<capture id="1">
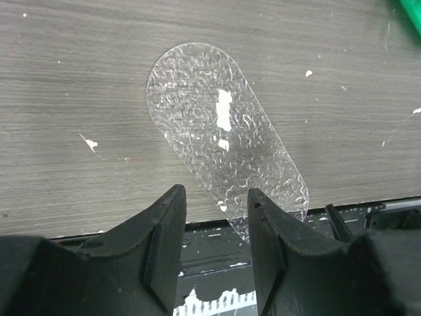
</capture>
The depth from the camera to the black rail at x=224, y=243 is 0.38m.
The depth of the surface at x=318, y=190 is 0.41m.
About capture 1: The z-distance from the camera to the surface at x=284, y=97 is 0.36m.
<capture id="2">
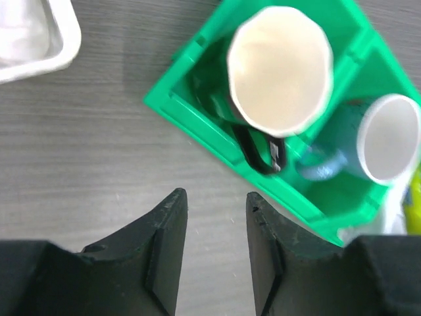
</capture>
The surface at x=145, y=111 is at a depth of 0.28m.
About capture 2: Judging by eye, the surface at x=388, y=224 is 0.30m from the camera.
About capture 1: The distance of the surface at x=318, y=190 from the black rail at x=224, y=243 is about 0.16m.
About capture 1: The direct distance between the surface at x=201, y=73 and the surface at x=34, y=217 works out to 0.23m.
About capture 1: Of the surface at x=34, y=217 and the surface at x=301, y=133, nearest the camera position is the surface at x=34, y=217.
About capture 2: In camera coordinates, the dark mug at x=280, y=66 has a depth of 0.21m.
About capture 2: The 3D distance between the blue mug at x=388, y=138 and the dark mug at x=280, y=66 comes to 0.14m.
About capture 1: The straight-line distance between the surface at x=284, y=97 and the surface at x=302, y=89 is 0.03m.
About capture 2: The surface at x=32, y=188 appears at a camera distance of 0.25m.
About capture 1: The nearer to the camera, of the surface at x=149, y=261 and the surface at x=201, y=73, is the surface at x=149, y=261.
